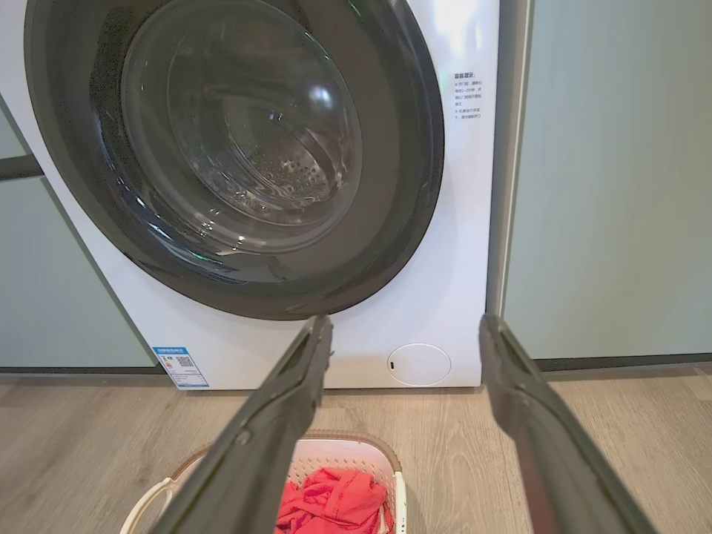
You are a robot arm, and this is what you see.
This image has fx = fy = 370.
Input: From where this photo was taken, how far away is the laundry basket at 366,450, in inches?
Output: 18.5 inches.
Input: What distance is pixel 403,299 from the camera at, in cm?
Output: 55.9 centimeters.
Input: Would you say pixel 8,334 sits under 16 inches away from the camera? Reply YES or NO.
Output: NO.
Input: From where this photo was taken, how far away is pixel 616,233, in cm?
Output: 47.0 centimeters.
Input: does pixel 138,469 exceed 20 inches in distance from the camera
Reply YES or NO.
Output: YES.
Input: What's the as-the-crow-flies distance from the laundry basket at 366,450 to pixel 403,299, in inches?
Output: 8.4 inches.
